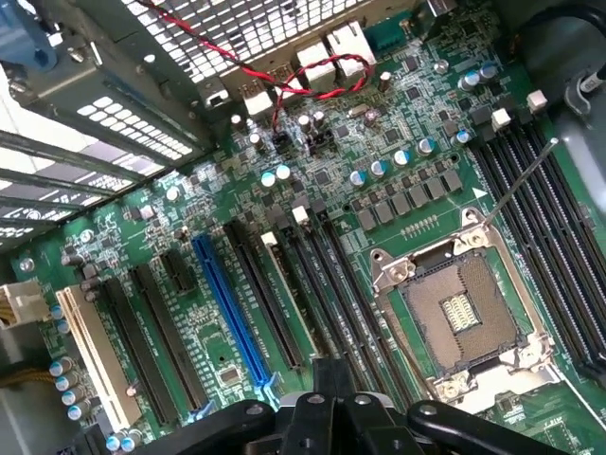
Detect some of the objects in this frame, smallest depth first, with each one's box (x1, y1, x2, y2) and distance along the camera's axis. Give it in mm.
cylindrical capacitor: [378, 71, 392, 93], 201 mm
cylindrical capacitor: [458, 70, 480, 92], 201 mm
cylindrical capacitor: [417, 137, 436, 156], 203 mm
cylindrical capacitor: [393, 150, 410, 167], 203 mm
cylindrical capacitor: [370, 160, 387, 178], 204 mm
cylindrical capacitor: [349, 171, 366, 188], 205 mm
beige expansion slot: [56, 285, 142, 431], 206 mm
white plastic connector: [0, 280, 50, 329], 207 mm
blue expansion slot: [191, 234, 272, 387], 208 mm
black expansion slot: [223, 220, 303, 370], 208 mm
black RAM slot: [159, 249, 196, 293], 209 mm
black RAM slot: [129, 264, 208, 410], 210 mm
black expansion slot: [100, 278, 179, 426], 212 mm
cylindrical capacitor: [62, 386, 85, 406], 214 mm
cylindrical capacitor: [55, 371, 79, 391], 214 mm
cylindrical capacitor: [49, 356, 74, 377], 214 mm
green motherboard: [12, 2, 606, 454], 216 mm

